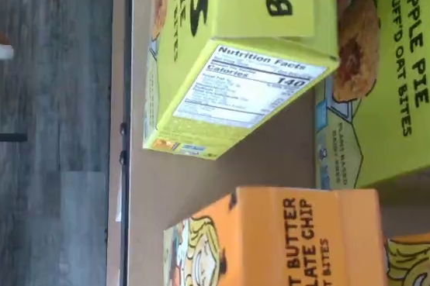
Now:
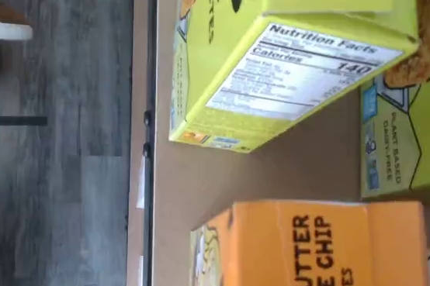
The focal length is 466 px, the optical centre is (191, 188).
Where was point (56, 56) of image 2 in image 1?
[36, 74]
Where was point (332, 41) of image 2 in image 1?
[269, 60]
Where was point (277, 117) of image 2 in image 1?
[235, 125]
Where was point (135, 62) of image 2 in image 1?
[114, 80]
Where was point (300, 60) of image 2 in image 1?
[247, 75]
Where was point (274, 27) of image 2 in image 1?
[222, 48]
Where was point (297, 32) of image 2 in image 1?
[241, 53]
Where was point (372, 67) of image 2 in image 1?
[305, 81]
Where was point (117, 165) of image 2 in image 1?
[96, 180]
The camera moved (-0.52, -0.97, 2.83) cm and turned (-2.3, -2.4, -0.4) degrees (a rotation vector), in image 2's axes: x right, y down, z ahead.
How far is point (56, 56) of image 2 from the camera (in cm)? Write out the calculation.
Match in image 1: (36, 74)
Lens distortion: small
Without the rotation = (36, 74) rotated by (2.3, 2.4, 0.4) degrees = (57, 55)
Parallax in x = 57 - 56 = 1 px, too small to triangulate
Depth ≈ 100.7 cm
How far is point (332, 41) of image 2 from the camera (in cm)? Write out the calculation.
Match in image 1: (269, 60)
Lens distortion: small
Without the rotation = (269, 60) rotated by (2.3, 2.4, 0.4) degrees = (291, 39)
Parallax in x = 291 - 332 = -41 px
Pixels from centre = 291 - 191 = 100 px
Depth = (focal length · move right - pixels from centre · move ahead) / parallax = (466 · (-0.52) - 100 · 2.83) / (-41) = (-242.32 - 283) / (-41) = -525.32 / (-41) = 12.8 cm
